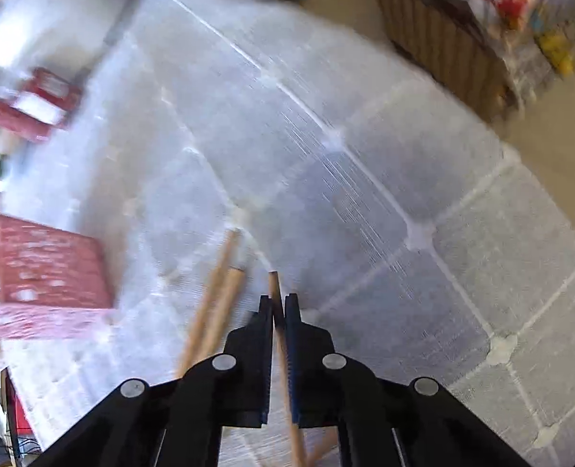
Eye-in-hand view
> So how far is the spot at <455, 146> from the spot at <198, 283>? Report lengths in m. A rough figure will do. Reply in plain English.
It's about 0.17m.
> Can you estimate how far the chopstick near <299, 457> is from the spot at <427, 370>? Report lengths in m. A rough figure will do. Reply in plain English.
The distance is about 0.08m.
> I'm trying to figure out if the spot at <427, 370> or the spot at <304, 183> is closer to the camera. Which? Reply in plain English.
Looks like the spot at <427, 370>.
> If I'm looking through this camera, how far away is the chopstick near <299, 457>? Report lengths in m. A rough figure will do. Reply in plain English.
Looks like 0.13m.
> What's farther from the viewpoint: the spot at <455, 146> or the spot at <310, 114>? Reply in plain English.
The spot at <310, 114> is the more distant one.
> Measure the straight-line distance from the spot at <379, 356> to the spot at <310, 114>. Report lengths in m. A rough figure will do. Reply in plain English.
Straight line: 0.14m.
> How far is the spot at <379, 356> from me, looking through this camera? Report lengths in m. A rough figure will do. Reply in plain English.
Approximately 0.13m.
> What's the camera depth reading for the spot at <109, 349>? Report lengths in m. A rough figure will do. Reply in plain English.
Roughly 0.19m.
